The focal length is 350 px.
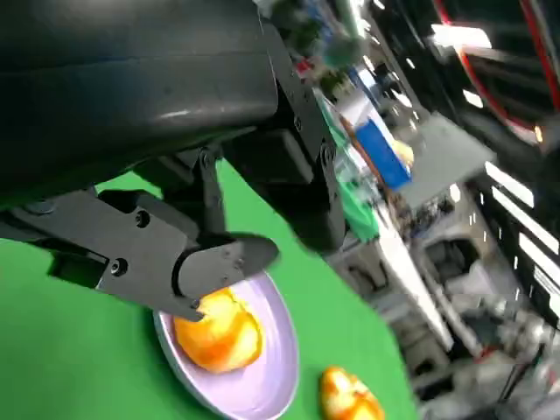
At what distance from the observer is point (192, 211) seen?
145 mm

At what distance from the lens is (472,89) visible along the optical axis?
16.353ft

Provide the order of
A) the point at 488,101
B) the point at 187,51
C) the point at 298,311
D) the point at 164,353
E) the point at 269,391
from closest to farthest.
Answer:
the point at 187,51, the point at 164,353, the point at 269,391, the point at 298,311, the point at 488,101

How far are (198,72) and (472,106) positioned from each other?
5.92 metres

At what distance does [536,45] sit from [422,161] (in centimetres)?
333.3

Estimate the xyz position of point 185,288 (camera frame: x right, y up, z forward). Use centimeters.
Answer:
(-3.1, -2.4, 10.8)

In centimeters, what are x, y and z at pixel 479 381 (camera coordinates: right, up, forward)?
(117.3, -102.5, 204.7)

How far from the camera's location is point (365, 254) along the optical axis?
2.92m

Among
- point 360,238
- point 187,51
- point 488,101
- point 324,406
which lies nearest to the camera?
point 187,51

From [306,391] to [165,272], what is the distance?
1.204 feet

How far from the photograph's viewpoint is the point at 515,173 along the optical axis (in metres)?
4.69

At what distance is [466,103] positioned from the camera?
507.4 centimetres

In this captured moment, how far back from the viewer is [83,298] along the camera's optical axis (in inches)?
9.51

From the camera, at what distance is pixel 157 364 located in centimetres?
26.1

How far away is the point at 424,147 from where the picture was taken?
58.21 inches

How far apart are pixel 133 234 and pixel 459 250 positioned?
2.94m

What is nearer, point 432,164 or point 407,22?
point 432,164

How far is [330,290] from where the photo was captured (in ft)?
2.17

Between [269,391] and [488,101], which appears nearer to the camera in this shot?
[269,391]

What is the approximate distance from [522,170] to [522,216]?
0.64m

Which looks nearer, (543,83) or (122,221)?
(122,221)

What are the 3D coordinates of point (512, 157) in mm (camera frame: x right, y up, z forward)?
(3144, 741, 4714)

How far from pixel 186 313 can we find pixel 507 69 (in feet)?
17.83
